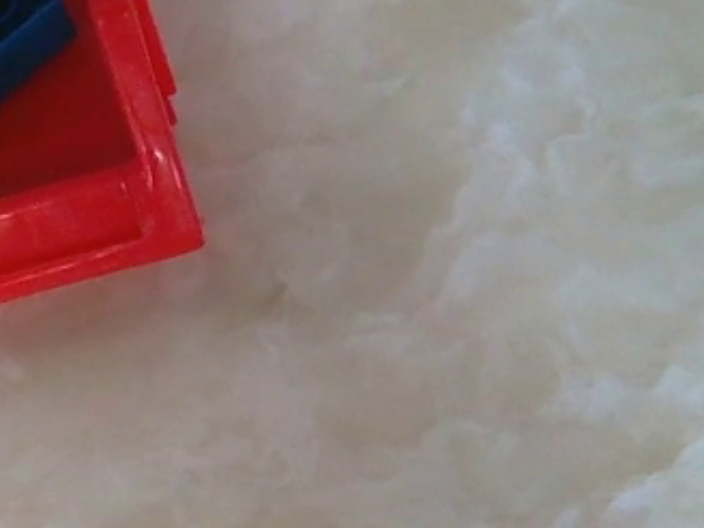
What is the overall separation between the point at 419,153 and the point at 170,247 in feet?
0.28

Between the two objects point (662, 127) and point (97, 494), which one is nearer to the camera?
point (97, 494)

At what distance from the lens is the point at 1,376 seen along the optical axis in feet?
0.81

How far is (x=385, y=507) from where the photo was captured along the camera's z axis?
0.23 metres

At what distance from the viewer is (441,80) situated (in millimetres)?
283

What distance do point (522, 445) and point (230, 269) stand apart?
0.329ft

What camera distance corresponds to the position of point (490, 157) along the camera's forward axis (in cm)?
27.3

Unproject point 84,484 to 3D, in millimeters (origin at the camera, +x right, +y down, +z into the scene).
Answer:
(-79, 65, 237)

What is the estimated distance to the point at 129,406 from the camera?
0.24m

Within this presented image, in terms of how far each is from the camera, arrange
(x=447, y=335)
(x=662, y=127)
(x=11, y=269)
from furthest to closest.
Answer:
(x=662, y=127)
(x=447, y=335)
(x=11, y=269)

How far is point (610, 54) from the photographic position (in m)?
0.28

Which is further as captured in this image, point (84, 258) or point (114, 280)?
point (114, 280)

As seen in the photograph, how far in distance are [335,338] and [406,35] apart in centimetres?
10.4

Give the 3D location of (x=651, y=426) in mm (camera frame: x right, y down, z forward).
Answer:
(83, 46, 244)

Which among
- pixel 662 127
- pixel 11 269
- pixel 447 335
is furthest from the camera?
pixel 662 127

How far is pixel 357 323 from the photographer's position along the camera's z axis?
0.25 meters

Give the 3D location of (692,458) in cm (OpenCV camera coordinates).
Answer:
(9.3, 5.4, 24.0)

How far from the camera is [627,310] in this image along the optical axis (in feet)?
0.84

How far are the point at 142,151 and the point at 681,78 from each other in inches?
6.65

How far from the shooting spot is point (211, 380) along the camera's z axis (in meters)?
0.25

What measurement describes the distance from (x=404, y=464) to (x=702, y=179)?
123 mm

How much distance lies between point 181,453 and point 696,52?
0.657 feet

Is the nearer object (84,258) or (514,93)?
(84,258)
